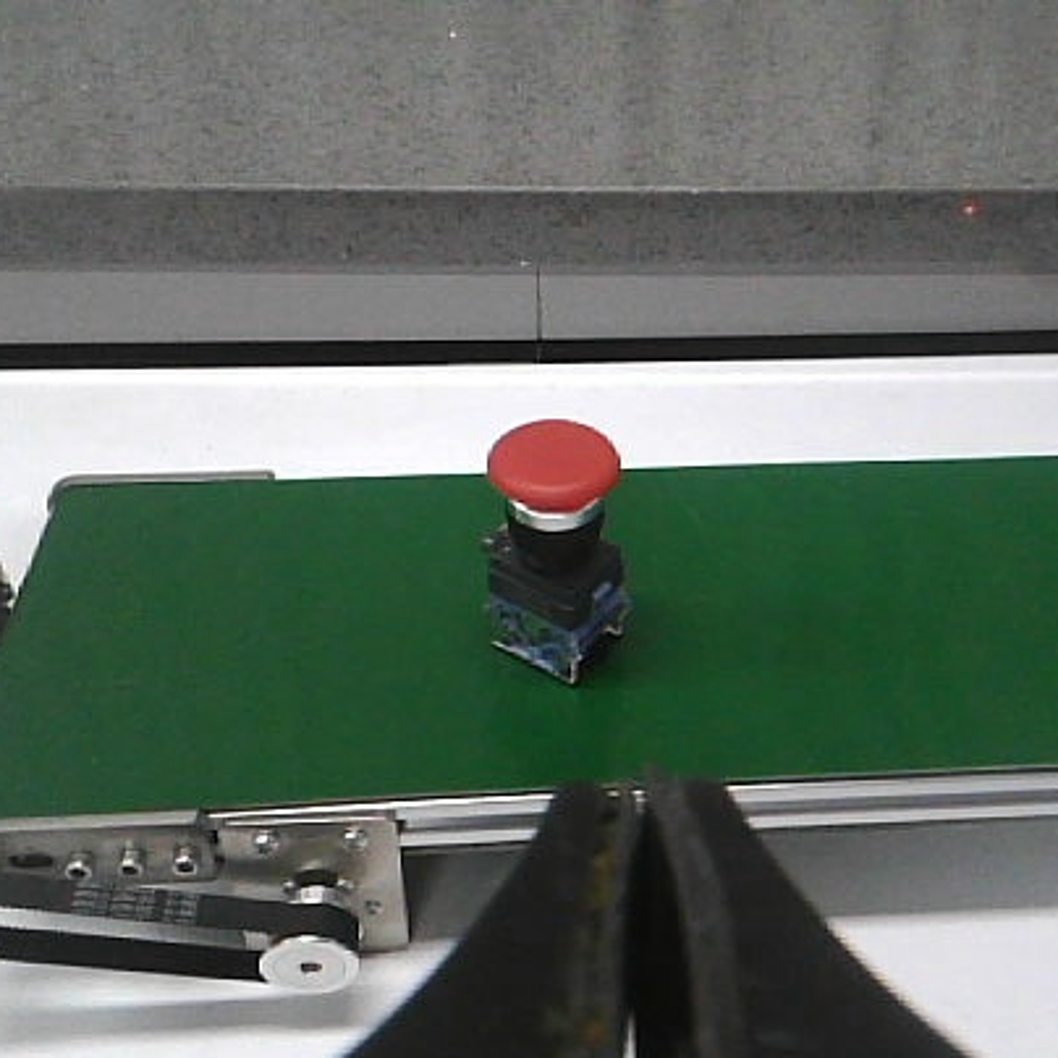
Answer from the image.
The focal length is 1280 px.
**Depth reading at the red button @ 551,464? No need to be exact. Say it as you would aloud.**
Thirty-six centimetres.

**Do you know how wide the red button @ 551,464 is? No need to be exact. Say it as you would aloud.**
Four centimetres.

